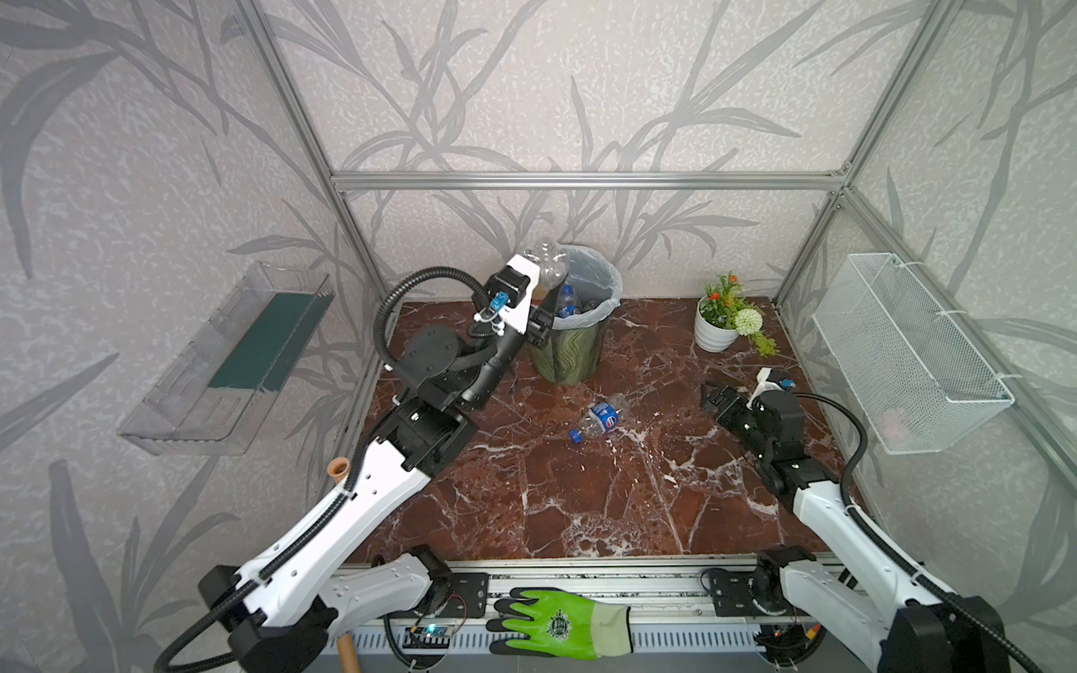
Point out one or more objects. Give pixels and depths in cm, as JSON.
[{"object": "crushed Pepsi bottle blue cap", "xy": [603, 416], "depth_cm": 94.1}, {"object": "artificial green flower plant", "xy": [725, 303], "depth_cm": 100.9}, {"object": "white flower pot", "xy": [712, 337], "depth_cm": 105.3}]
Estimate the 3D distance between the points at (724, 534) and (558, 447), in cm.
38.1
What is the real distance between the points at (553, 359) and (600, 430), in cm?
19.6
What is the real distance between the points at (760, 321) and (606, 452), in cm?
47.8
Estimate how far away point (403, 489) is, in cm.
43.4
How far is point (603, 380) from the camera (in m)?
1.06
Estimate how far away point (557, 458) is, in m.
0.92
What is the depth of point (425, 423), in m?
0.46
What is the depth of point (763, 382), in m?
0.76
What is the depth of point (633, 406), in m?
1.00
